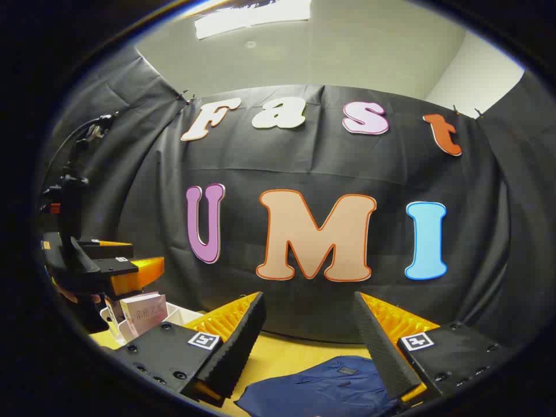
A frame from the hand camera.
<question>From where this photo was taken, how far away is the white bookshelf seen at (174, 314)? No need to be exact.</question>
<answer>~0.37 metres</answer>
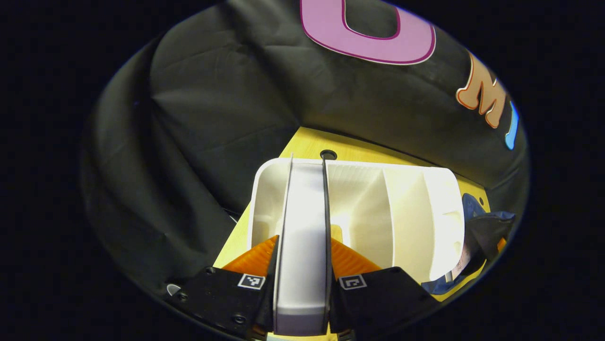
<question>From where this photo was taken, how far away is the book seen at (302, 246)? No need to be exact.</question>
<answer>~0.11 metres</answer>
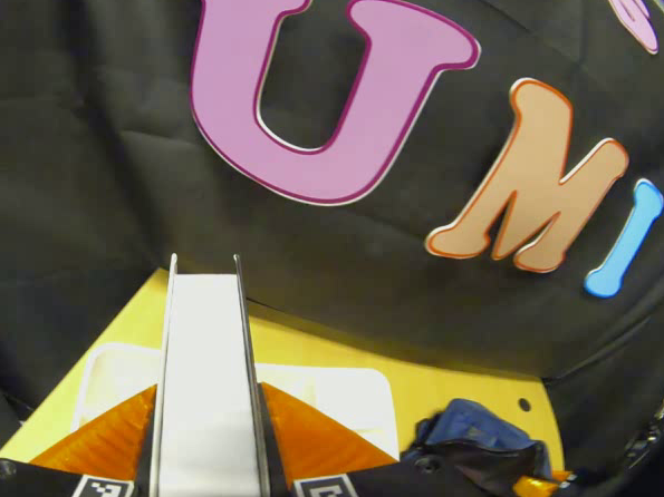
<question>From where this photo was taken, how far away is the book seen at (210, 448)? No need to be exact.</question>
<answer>~0.09 metres</answer>
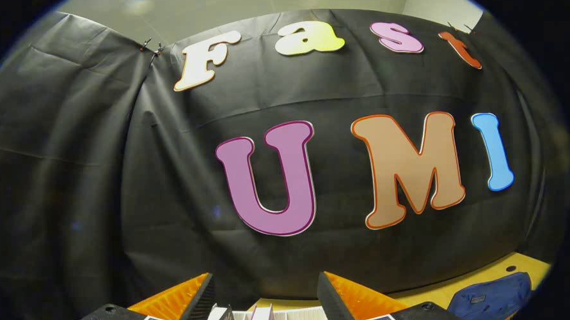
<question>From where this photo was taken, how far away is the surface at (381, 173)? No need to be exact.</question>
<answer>~0.45 metres</answer>
